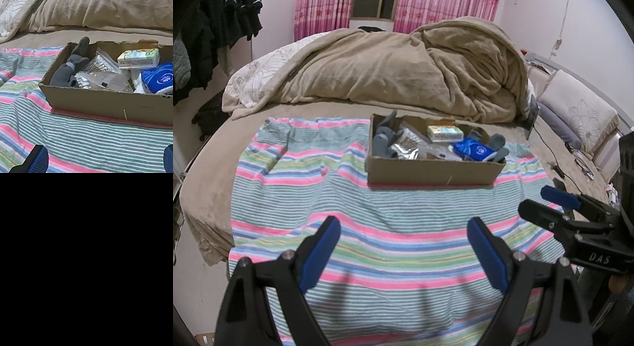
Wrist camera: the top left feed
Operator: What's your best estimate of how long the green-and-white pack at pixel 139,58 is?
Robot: I make the green-and-white pack at pixel 139,58 about 68mm.
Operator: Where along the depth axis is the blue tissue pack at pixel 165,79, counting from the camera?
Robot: Estimated at 241mm.
